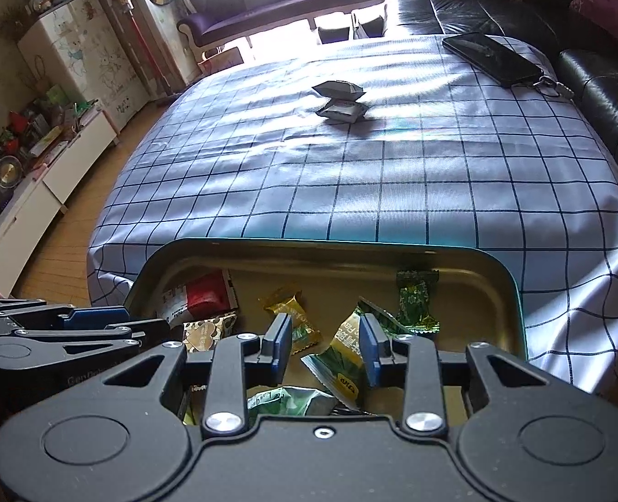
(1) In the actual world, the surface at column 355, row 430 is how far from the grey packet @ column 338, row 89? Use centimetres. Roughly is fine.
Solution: 41 centimetres
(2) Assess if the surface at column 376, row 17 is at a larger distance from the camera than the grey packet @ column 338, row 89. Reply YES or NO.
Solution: YES
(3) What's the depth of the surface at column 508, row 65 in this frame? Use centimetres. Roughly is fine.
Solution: 36 centimetres
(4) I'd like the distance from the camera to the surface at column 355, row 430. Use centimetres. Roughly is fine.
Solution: 6 centimetres
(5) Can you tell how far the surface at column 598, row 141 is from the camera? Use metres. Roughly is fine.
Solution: 0.26 metres
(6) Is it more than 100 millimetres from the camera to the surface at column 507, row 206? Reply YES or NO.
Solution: YES
